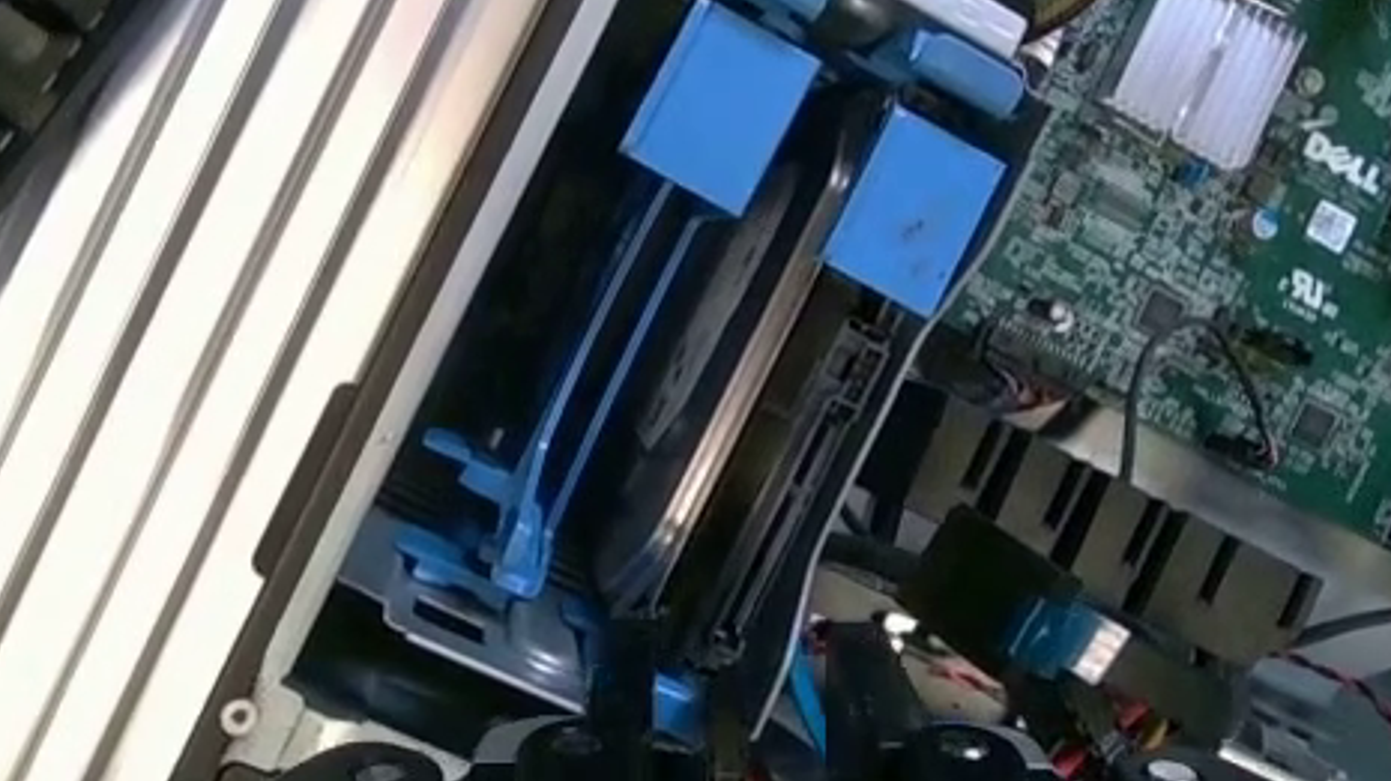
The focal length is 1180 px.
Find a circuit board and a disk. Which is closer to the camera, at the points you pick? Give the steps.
Circuit board: pixel (1380, 255), depth ≈ 34.1 cm
Disk: pixel (713, 351), depth ≈ 19.6 cm
Depths: 19.6 < 34.1
Closer: disk
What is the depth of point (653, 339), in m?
0.215
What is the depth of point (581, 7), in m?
0.157
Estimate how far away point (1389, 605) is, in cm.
35.7
